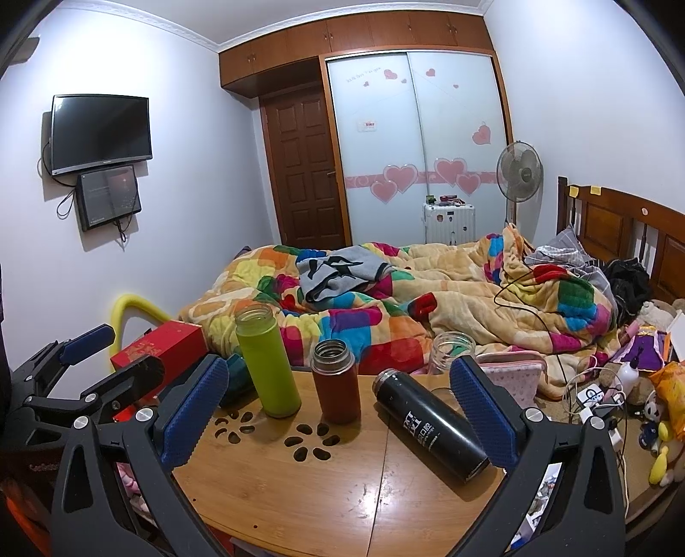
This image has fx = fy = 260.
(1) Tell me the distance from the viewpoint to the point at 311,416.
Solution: 38.9 cm
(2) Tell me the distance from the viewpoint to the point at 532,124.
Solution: 126.8 cm
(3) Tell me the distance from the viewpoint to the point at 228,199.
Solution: 222.8 cm
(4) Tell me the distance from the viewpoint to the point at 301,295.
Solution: 102.2 cm
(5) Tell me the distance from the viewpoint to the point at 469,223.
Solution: 166.1 cm
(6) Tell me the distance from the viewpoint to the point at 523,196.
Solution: 143.3 cm
